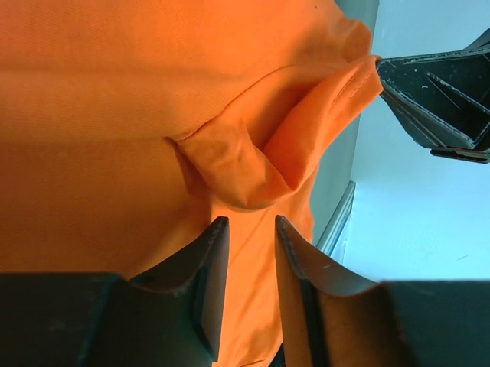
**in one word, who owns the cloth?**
unknown

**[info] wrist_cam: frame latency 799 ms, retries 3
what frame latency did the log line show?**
799 ms

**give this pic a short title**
grippers handling orange fabric

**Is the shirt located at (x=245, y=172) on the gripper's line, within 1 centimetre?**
no

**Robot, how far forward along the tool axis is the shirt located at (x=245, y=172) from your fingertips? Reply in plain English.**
Roughly 1.0 centimetres ahead of the tips.

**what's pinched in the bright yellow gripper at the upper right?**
the gripper's black, and it's pinching orange cloth

